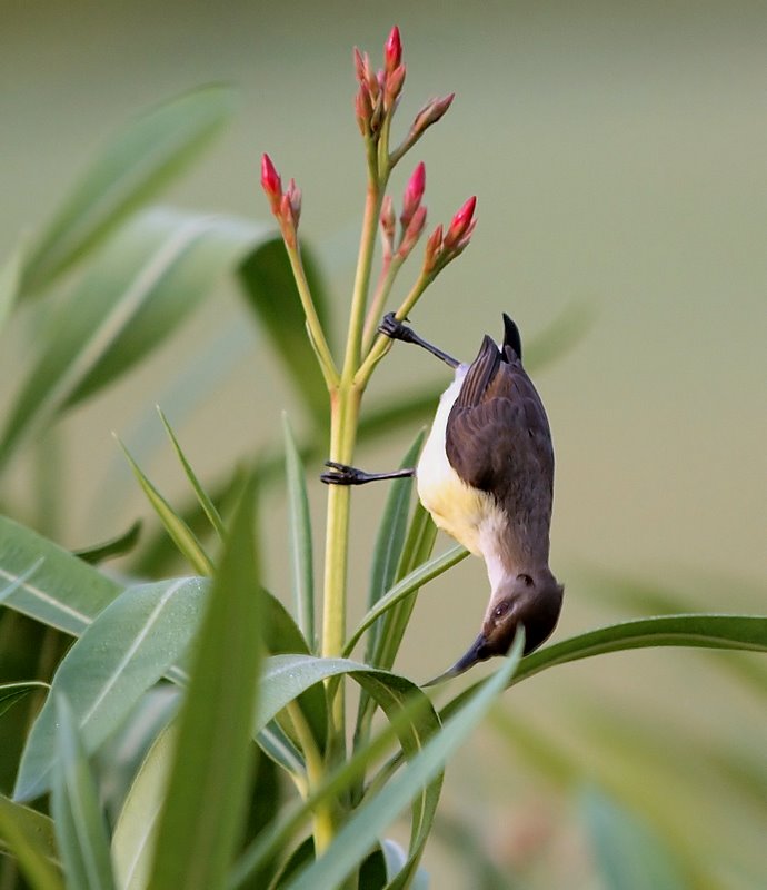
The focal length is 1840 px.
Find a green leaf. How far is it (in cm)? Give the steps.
Position in the image: (300, 537)
Edge pixels: (285, 415), (311, 646)
Size in pixels = √((311 - 285)² + (646 - 415)²) = 232 px
Physical size ≈ 4.7 cm
Depth = focal length × physical size / size in pixels = 1840 × 4.7 / 232 = 37.3 cm
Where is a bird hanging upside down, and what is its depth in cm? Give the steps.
Position in the image: (488, 486)
Edge pixels: (391, 313), (525, 653)
Size in pixels = √((525 - 391)² + (653 - 313)²) = 365 px
Physical size ≈ 9.6 cm
Depth = focal length × physical size / size in pixels = 1840 × 9.6 / 365 = 48.4 cm
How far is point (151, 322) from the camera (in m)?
0.462
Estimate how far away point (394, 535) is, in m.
0.389
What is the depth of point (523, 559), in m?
0.471
